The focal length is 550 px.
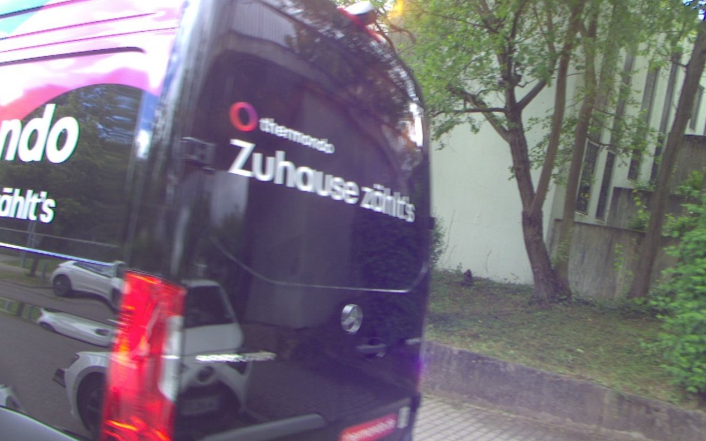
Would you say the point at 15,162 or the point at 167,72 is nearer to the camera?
the point at 167,72

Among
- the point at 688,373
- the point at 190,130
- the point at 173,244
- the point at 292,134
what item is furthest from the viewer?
the point at 688,373

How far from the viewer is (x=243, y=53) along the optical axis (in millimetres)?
1969

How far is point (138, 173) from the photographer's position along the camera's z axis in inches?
72.6

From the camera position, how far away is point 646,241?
316 inches

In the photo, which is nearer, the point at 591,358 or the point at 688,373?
the point at 688,373

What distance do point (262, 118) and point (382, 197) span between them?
810 millimetres

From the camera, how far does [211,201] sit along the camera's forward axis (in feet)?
6.12

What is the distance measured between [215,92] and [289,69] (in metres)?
0.31

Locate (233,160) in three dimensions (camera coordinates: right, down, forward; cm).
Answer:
(-40, -19, 193)

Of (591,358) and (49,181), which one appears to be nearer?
(49,181)

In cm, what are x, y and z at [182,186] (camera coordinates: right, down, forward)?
(-55, -10, 184)

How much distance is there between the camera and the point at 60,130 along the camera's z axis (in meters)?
2.27

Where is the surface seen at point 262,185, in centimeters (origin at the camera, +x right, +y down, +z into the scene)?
(-33, -12, 204)

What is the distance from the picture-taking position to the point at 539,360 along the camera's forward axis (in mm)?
6058

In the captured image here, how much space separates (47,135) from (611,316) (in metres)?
7.64

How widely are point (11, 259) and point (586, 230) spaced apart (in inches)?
375

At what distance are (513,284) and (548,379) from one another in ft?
15.7

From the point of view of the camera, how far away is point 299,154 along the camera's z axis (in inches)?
85.1

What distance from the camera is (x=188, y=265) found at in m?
1.83

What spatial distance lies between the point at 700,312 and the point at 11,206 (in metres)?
5.67

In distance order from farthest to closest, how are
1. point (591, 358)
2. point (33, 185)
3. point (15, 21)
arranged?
point (591, 358), point (15, 21), point (33, 185)

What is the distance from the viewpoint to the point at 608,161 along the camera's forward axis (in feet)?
36.5
